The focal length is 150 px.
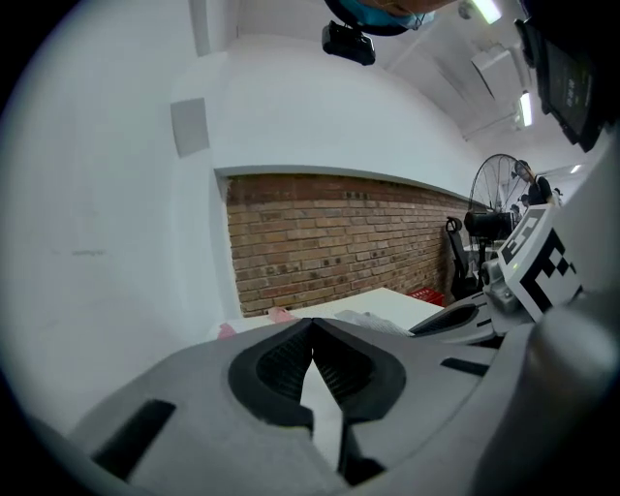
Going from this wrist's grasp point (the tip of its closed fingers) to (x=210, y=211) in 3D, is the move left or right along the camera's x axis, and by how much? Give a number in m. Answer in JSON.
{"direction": "left", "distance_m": 0.401}

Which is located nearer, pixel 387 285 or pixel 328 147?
pixel 328 147

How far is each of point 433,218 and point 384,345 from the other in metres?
1.673

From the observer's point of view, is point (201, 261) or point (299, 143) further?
point (299, 143)

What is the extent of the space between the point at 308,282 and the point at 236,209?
55.1 cm

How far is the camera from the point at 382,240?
0.969 meters

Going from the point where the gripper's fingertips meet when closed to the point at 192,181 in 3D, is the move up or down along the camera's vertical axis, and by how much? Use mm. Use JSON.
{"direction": "up", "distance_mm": 313}

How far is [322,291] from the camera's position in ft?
2.726

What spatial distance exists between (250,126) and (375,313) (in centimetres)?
98.2

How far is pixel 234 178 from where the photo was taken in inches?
27.08

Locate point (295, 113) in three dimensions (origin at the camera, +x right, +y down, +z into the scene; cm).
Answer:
(-8.1, -72.6, 62.3)

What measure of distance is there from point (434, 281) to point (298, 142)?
165.8 cm

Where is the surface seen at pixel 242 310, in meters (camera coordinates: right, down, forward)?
(-0.362, 0.334, 0.698)

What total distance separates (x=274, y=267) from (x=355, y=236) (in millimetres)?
525

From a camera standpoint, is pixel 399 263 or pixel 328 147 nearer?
pixel 328 147

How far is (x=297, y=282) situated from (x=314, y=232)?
0.975 ft

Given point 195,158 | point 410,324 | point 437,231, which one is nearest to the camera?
point 410,324

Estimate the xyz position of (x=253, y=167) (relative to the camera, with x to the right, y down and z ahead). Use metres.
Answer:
(-0.265, -0.372, 0.596)

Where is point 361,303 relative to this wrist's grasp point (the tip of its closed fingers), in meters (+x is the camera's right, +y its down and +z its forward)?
(0.205, 0.182, 0.460)

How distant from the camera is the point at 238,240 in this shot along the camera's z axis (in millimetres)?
698

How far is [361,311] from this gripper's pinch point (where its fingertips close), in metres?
0.471

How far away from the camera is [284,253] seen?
2.520 ft

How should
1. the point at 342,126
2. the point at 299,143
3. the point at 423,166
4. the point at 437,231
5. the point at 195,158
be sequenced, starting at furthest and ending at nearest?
1. the point at 437,231
2. the point at 423,166
3. the point at 342,126
4. the point at 299,143
5. the point at 195,158

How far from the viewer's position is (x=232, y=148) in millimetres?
542

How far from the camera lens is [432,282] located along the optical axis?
117.9 centimetres

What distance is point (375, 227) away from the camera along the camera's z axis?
951 mm

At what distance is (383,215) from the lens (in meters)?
0.975
